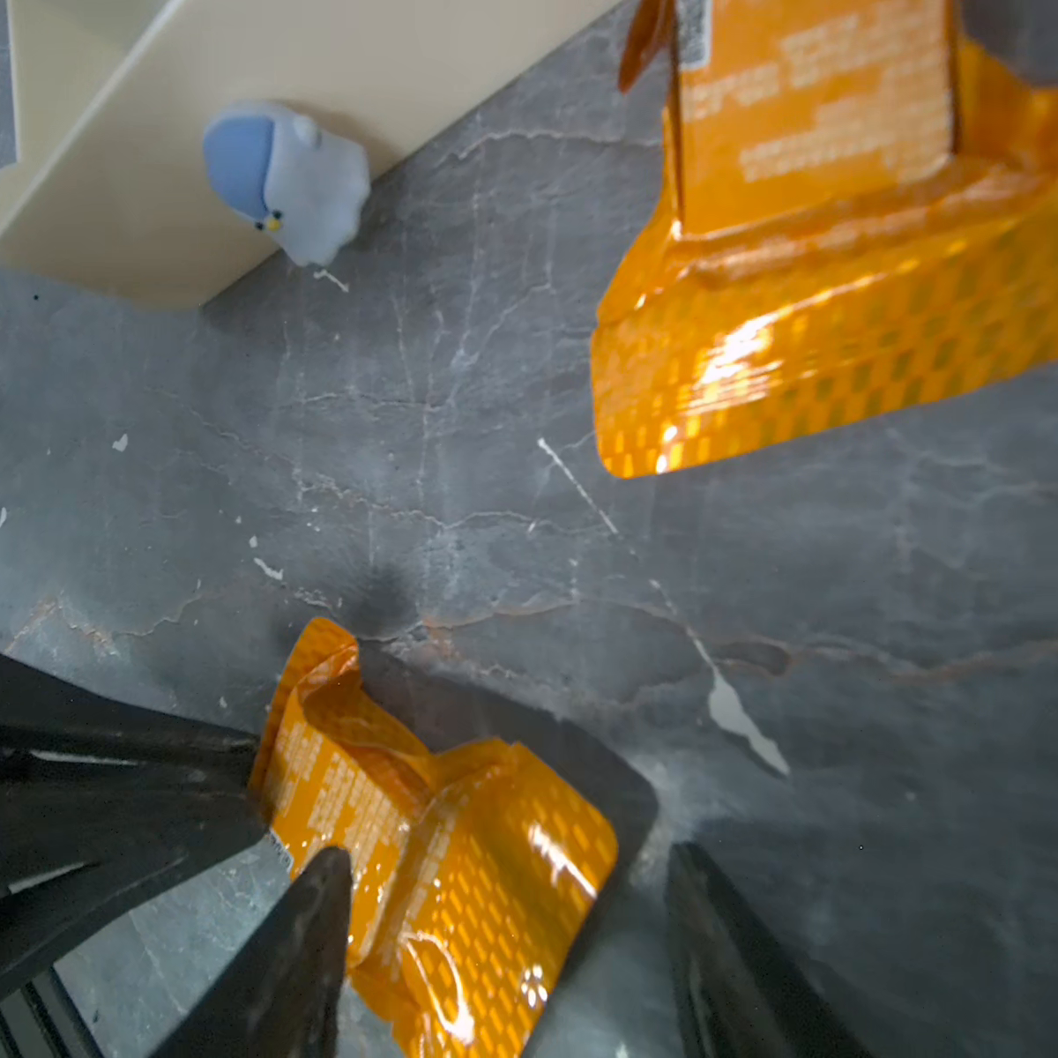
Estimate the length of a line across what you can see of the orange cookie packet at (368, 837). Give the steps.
Actual span ~ 7.5 cm
Edges: (256, 763), (562, 965)
Apparent span = sqrt((562 - 256)**2 + (965 - 763)**2) = 367 px
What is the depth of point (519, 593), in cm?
11.7
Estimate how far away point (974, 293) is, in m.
0.068
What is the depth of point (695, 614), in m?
0.098
